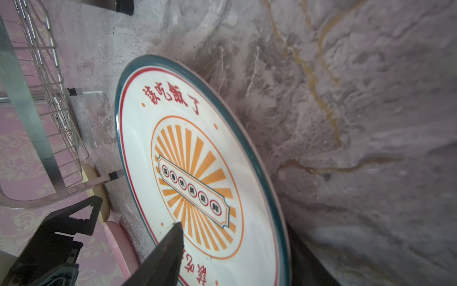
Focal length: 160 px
gripper advance to level with the glossy racked sunburst plate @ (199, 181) = 4 cm
the glossy racked sunburst plate left or right of hand = left
